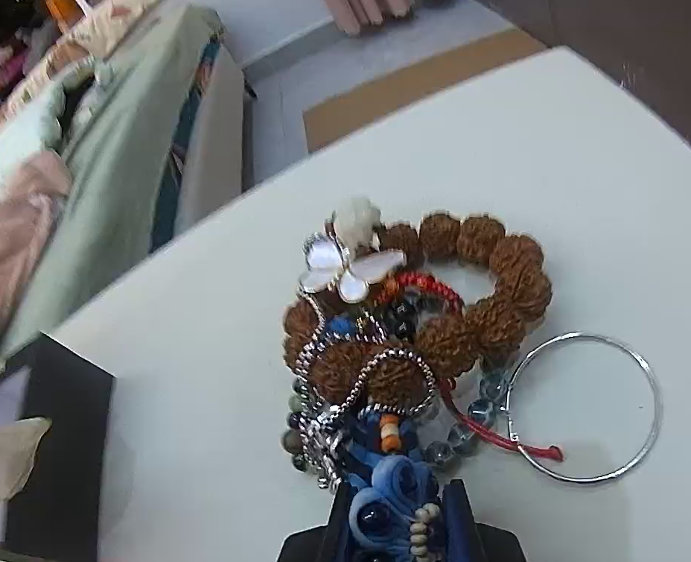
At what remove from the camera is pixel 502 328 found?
13.3 cm

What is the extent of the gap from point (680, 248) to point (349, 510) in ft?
0.481

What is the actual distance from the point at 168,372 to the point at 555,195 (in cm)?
20.7

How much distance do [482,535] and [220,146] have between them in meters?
1.018

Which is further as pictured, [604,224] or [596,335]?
[604,224]

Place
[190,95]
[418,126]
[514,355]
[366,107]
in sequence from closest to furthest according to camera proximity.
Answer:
[514,355], [418,126], [190,95], [366,107]

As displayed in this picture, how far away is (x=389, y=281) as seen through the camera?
16.4 cm

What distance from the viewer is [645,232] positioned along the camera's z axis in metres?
0.148

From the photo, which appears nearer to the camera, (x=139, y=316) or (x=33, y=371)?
(x=33, y=371)

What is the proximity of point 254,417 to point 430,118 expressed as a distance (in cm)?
18.4

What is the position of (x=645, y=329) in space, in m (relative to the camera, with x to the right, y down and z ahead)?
(0.099, 0.012, 0.129)

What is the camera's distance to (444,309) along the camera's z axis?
0.159 metres

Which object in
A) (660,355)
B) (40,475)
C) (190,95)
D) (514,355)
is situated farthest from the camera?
(190,95)

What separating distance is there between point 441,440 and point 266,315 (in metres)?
0.110

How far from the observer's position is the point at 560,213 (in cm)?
17.1

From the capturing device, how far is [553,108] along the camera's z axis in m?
0.209

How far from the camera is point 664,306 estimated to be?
0.425ft

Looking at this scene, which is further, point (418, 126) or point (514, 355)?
point (418, 126)

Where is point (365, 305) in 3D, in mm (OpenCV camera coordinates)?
(7, 9, 160)

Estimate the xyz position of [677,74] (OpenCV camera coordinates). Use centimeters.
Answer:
(51.4, -37.7, 55.1)

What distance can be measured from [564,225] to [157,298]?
0.231m

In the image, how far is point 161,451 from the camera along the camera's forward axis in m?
0.201

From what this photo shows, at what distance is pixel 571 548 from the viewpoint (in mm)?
103
